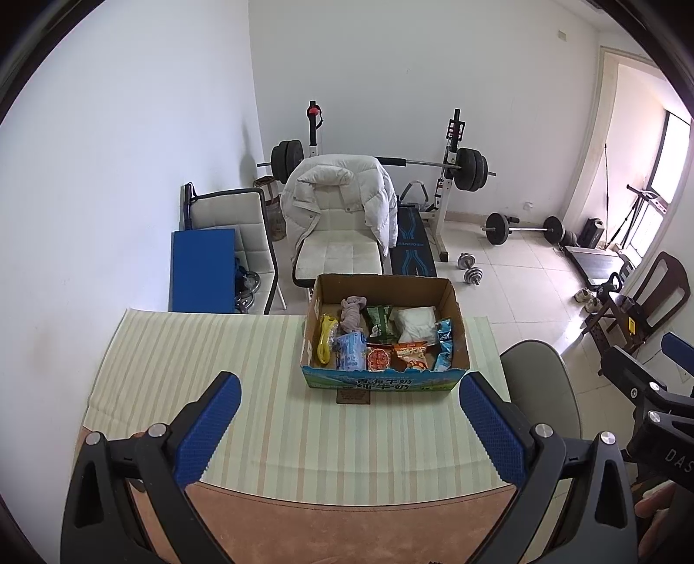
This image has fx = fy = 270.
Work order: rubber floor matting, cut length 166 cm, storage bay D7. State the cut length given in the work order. The cut length is 166 cm.
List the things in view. There is a cardboard box of colourful packets, a striped tablecloth, several chairs, a white puffy jacket, barbells, dumbbells and black and blue gripper jaws.
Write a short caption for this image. Box of packets in a home gym
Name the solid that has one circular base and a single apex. A cone
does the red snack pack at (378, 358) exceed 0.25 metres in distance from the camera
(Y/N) Y
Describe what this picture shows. Robot grippers reach over a table with a striped cloth and an open cardboard box of packets, with chairs and exercise equipment in the room behind.
